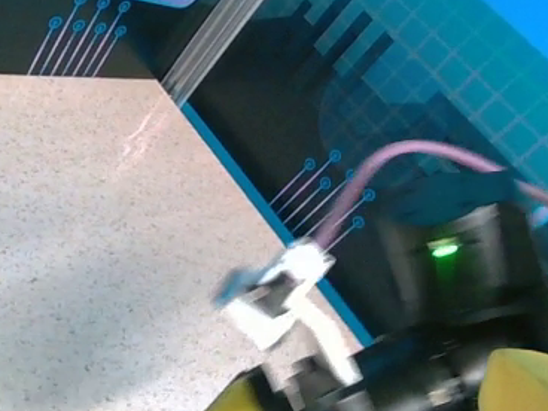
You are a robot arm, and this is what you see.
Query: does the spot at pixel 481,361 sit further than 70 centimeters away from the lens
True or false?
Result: false
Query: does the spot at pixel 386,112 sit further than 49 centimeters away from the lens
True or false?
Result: true
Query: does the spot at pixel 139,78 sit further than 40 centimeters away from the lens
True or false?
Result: true
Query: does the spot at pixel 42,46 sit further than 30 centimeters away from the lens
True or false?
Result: true
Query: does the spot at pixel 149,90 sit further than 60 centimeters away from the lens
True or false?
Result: true
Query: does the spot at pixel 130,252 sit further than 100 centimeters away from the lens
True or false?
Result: false
